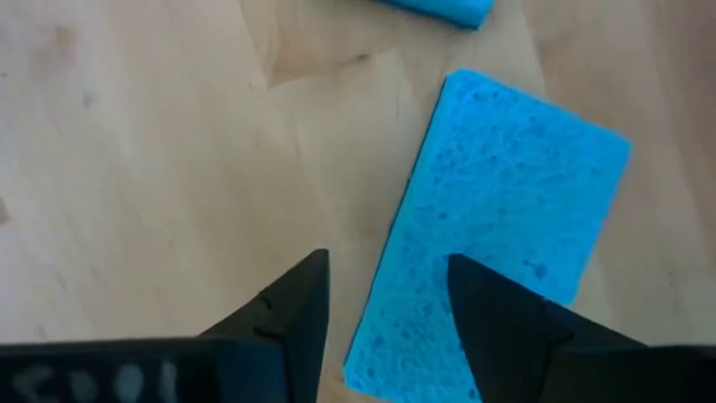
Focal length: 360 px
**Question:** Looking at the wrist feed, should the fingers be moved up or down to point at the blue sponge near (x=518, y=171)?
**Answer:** Up

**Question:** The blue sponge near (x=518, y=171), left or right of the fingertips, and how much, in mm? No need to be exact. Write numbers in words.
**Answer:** Right thirty-seven millimetres

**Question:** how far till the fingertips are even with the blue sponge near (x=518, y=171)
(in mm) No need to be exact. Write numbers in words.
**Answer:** Eight millimetres

